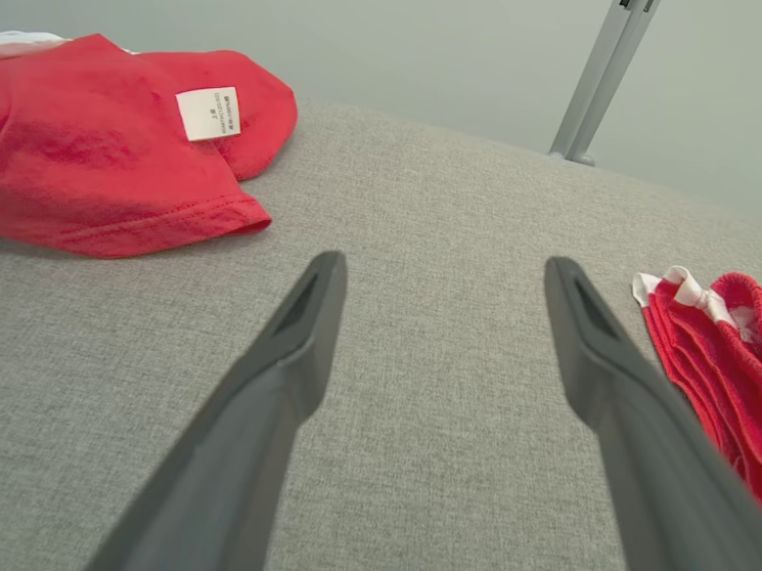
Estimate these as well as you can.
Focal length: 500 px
- Grasp planning: width of the white care label?
- 28 mm
- Quick one: the white care label or the cloth located at 9,131, which is farther out from the camera?
- the white care label
